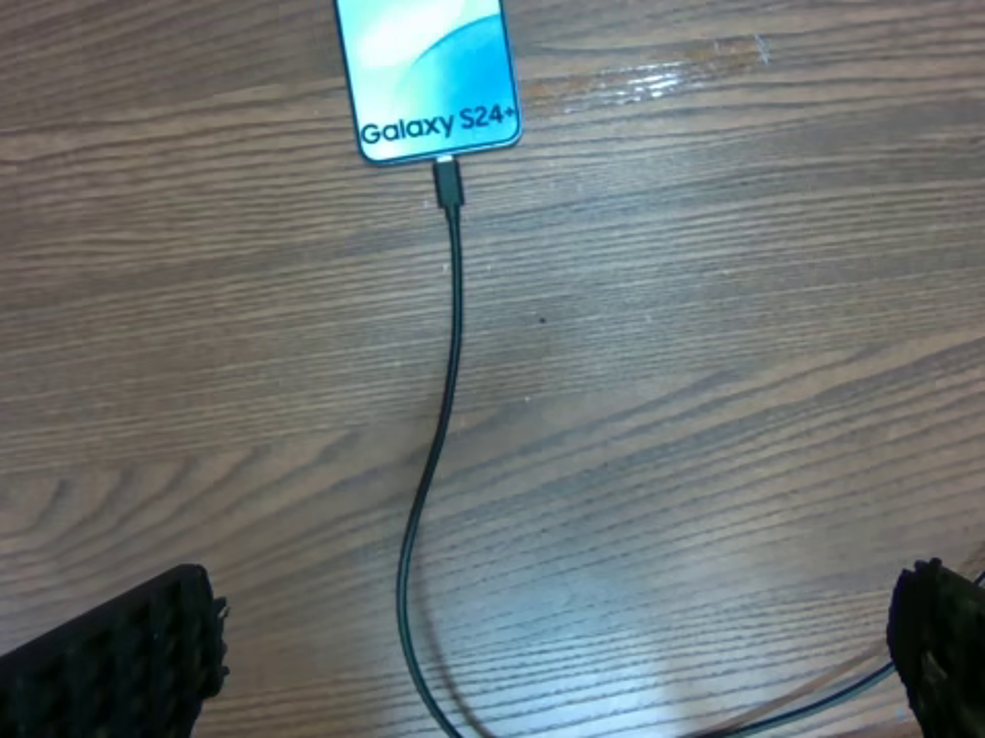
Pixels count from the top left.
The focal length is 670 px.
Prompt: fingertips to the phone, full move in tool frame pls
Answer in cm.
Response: 5.2 cm left; 7.1 cm up; 25.8 cm forward

